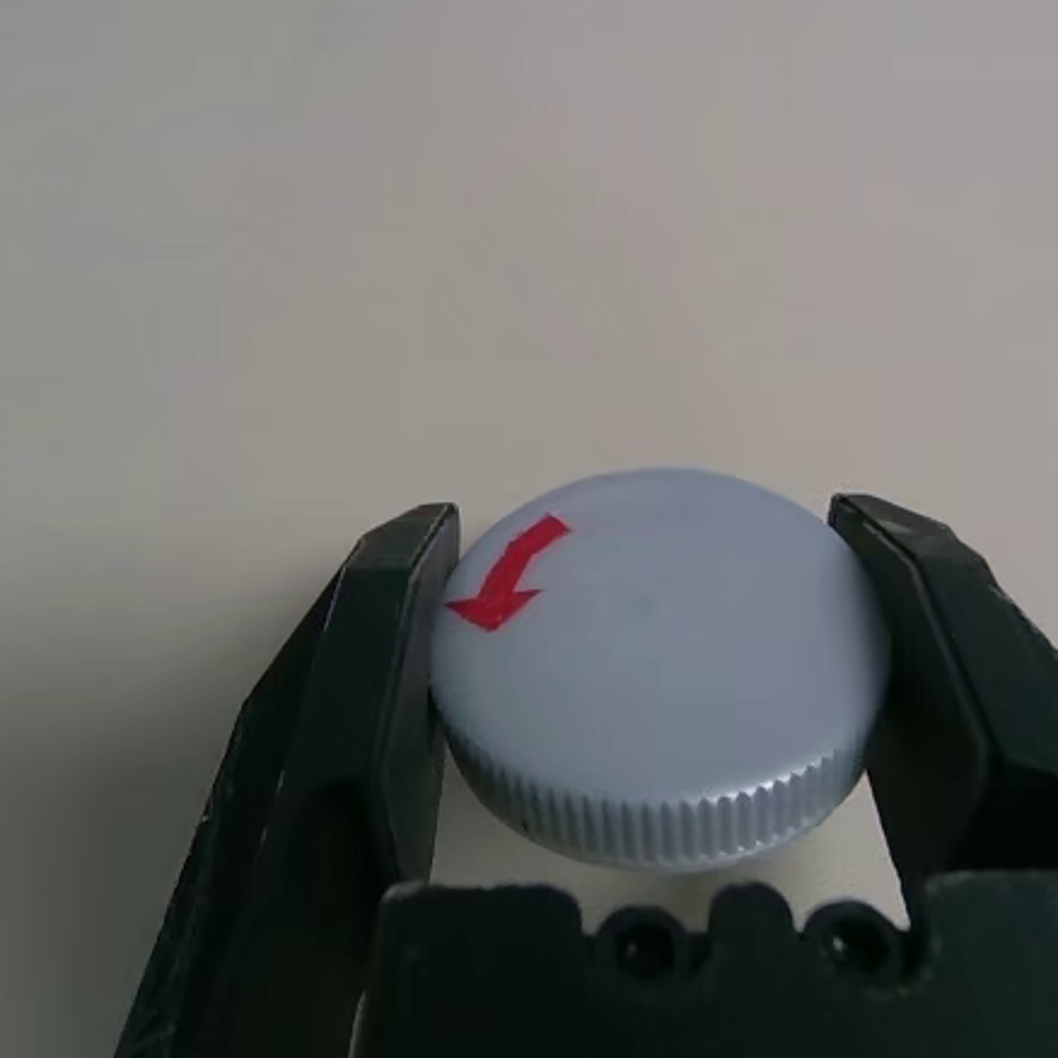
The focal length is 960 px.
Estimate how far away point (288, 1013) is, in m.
0.07
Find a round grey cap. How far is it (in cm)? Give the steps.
Location: (655, 658)
Endpoints: (433, 670), (885, 670)
Size in the image = 885 - 433 = 452 px
Actual size ≈ 4.5 cm
Depth = focal length × actual size / size in the image = 960 × 4.5 / 452 = 9.6 cm
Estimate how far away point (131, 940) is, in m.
0.12
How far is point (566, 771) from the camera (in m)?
0.09
